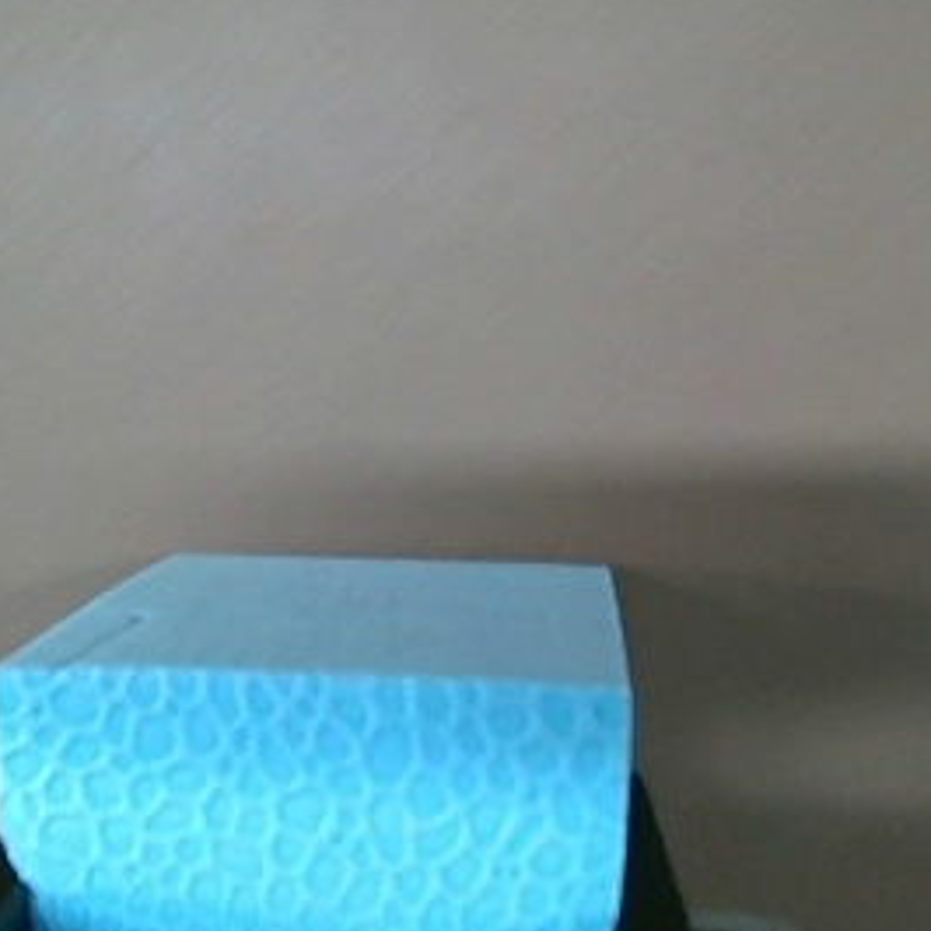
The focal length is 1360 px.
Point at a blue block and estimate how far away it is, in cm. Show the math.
Location: (309, 796)
Endpoints: (15, 868), (621, 868)
Size in pixels = 621 − 15 = 606 px
True size ≈ 5.8 cm
Depth = focal length × true size ÷ size in pixels = 1360 × 5.8 ÷ 606 = 13.0 cm
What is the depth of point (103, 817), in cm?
12.6
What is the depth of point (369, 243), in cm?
18.5
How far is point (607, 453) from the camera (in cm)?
18.4
